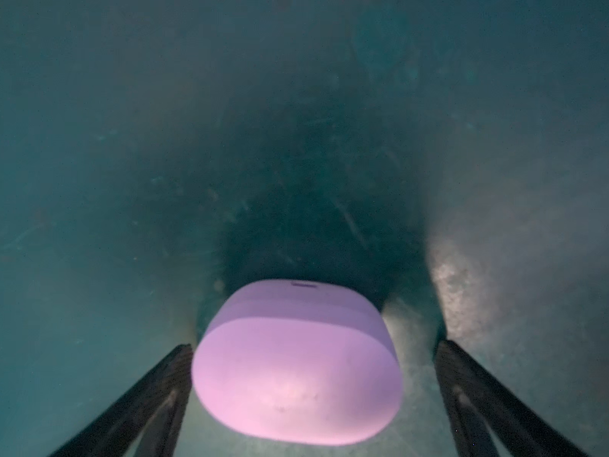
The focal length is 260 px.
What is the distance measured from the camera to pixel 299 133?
0.074 metres

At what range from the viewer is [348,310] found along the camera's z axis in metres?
0.076

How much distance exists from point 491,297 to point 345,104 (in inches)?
3.03

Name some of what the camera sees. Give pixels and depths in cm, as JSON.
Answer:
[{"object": "lilac-pink charging case", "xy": [297, 364], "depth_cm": 7.4}]

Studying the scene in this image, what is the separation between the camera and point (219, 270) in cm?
9.1

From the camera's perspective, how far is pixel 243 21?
66 millimetres

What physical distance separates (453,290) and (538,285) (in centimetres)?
2.7

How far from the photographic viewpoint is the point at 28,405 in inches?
4.79

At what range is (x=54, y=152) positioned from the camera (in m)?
0.082

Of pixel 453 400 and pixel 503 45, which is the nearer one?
pixel 503 45

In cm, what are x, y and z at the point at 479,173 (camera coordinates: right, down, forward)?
(5.2, -1.5, 7.4)

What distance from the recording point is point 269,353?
0.242ft

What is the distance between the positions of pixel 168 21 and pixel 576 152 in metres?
0.119

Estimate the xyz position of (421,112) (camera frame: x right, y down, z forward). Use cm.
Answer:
(3.3, -3.1, 7.0)

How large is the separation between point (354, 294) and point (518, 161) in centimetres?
6.1

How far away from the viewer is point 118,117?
7.7 cm

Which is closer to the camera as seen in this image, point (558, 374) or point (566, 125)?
point (566, 125)

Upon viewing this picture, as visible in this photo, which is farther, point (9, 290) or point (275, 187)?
point (9, 290)
